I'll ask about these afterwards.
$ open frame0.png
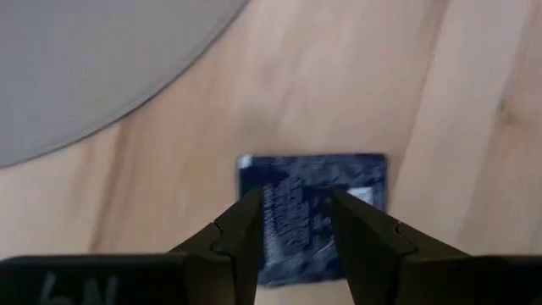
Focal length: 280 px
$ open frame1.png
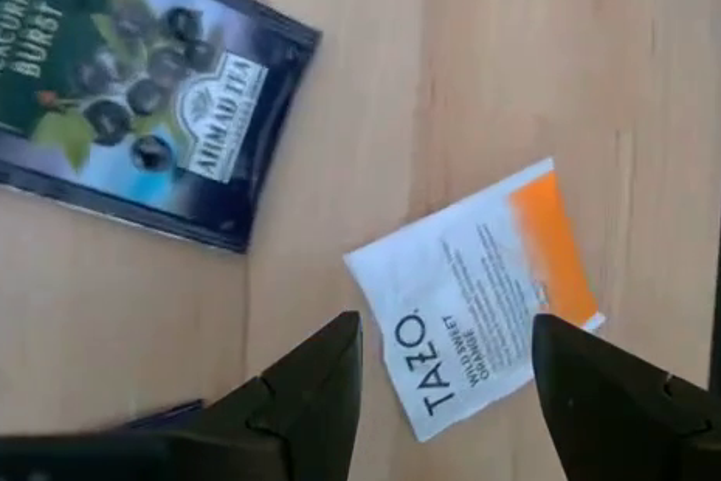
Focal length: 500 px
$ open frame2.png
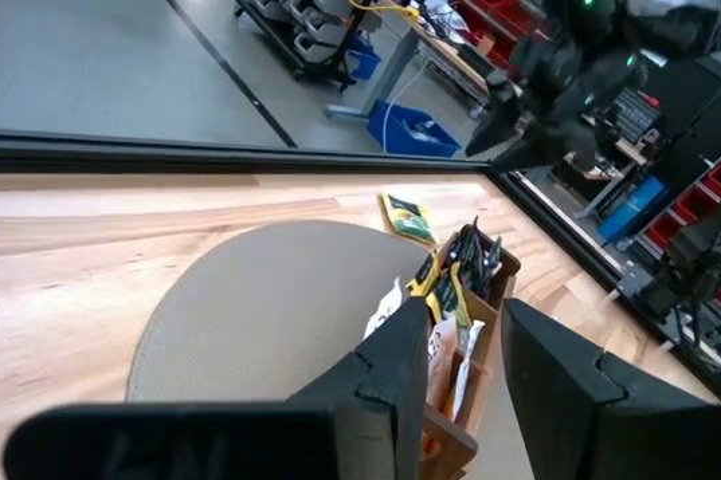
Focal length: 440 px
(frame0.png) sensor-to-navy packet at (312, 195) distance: 13.7 centimetres
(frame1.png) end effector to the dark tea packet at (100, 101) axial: 2.5 centimetres
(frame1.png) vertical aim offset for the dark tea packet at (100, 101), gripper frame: 4.9 centimetres up
